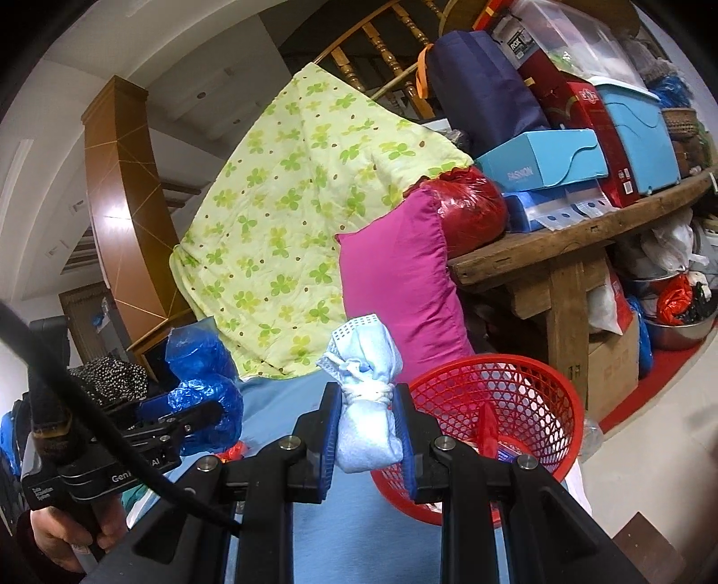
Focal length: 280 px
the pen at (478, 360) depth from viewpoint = No pen visible
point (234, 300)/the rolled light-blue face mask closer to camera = The rolled light-blue face mask
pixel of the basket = (529, 382)
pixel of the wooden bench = (561, 242)
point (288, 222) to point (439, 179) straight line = 84 cm
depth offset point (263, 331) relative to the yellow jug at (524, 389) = No yellow jug in this image
